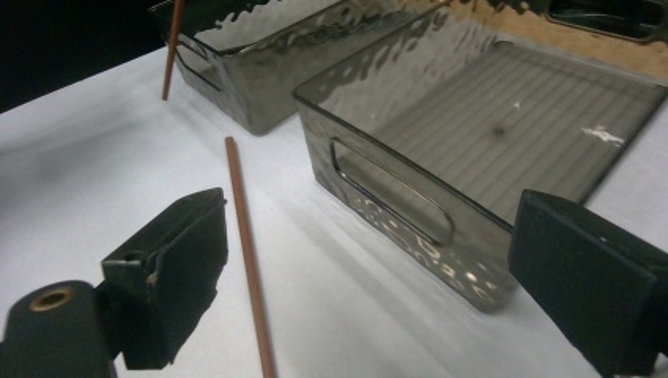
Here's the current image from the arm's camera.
Now find how far the spot at pixel (489,277) is from the table at (77,158). Answer in centimetres.
Answer: roughly 35.0 cm
what depth is the spot at pixel (337,342) at
Answer in centimetres.
Answer: The spot at pixel (337,342) sits about 18.0 cm away.
How far does the spot at pixel (391,301) lie from the point of view of this shot (centimetres)?
Answer: 19.1 cm or so.
what's the real distance the spot at pixel (29,359) to the spot at pixel (54,150)
Answer in centimetres.
Answer: I get 36.2 cm.
What's the spatial distance between the spot at pixel (391,301) and the spot at pixel (337,342) (centimetres)?
Answer: Close to 3.7 cm.
